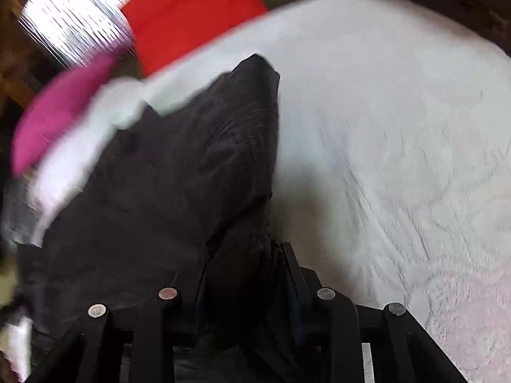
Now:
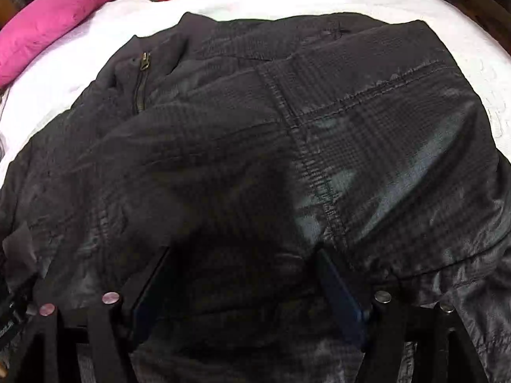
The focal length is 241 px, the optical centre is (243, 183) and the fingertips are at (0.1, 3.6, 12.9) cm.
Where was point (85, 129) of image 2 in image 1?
[84, 207]
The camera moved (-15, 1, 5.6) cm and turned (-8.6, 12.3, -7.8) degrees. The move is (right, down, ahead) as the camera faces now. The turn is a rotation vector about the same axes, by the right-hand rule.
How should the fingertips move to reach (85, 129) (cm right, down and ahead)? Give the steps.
In image 1: (84, 207)
Lens distortion: too large to triangulate
Depth by eye ~ 19.5 cm
Right of the camera ~ -15.5 cm
Down from the camera ~ -5.3 cm
Offset = (right, down, depth) - fingertips = (-15.5, -5.3, 19.5) - (0.1, 3.6, 12.9) = (-15.6, -8.9, 6.6) cm
Is that point where the fingertips would close? no
